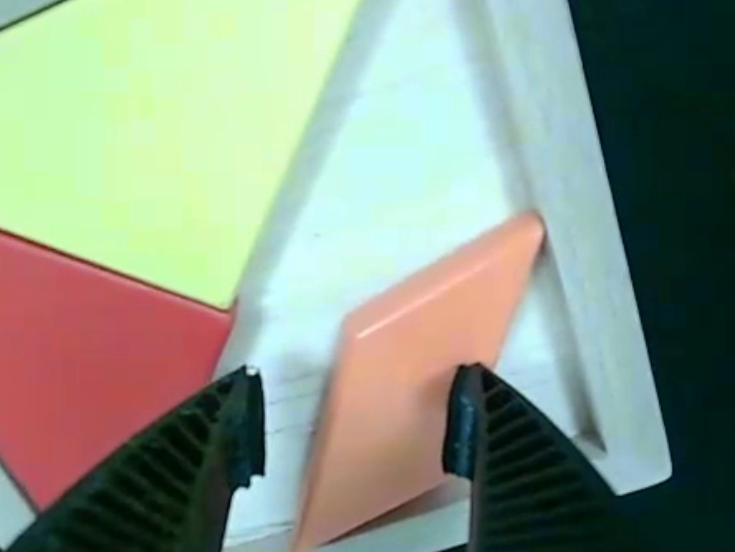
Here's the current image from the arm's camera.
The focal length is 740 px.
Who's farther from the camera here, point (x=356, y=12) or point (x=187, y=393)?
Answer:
Point (x=187, y=393).
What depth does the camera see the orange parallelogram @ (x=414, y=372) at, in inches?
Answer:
5.2 inches.
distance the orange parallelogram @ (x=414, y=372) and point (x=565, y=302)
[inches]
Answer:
1.1 inches.
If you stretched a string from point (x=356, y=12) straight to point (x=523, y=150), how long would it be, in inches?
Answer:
1.3 inches.
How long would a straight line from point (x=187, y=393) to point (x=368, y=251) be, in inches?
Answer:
1.6 inches.
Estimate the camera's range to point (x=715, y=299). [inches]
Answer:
5.1 inches.
